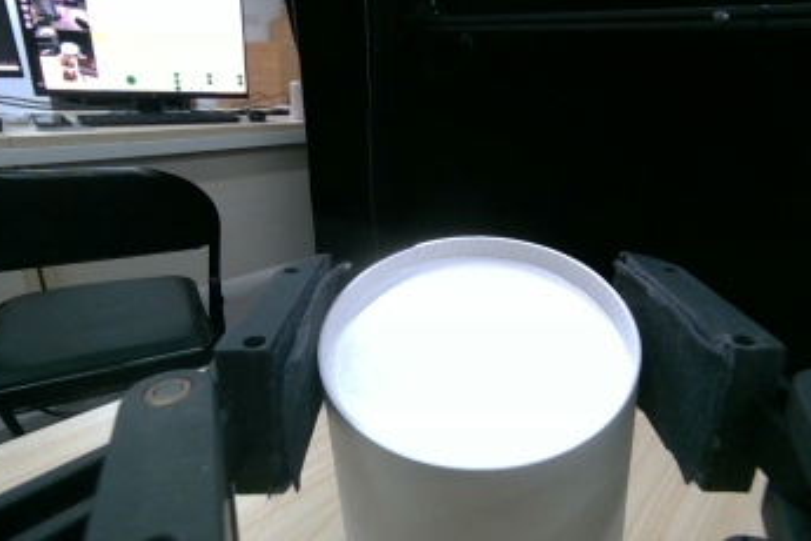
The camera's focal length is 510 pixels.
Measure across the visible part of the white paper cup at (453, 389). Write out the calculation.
True size ≈ 4.8 cm
Edges: (325, 389), (633, 389)
Size in pixels = 633 - 325 = 308 px
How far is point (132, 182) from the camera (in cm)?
79.9
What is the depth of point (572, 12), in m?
1.07
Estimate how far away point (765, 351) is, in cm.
6.9
